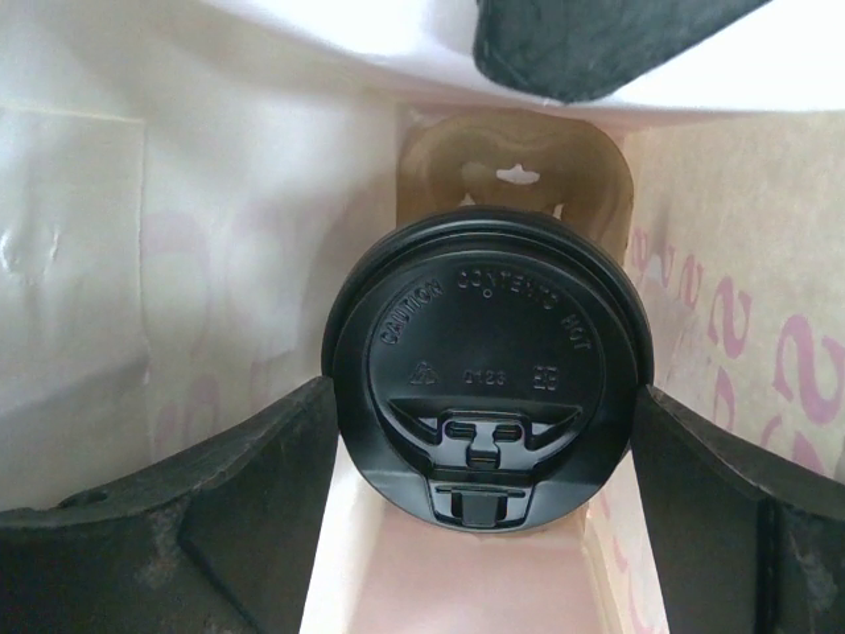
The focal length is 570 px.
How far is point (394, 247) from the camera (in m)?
0.134
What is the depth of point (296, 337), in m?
0.171
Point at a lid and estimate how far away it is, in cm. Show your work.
Location: (489, 363)
Edges: (449, 213), (534, 526)
Size in pixels = sqrt((534 - 449)^2 + (526 - 213)^2) = 324 px
Actual size ≈ 8.4 cm
Depth = focal length * actual size / size in pixels = 570 * 8.4 / 324 = 14.8 cm
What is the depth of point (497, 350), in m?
0.137
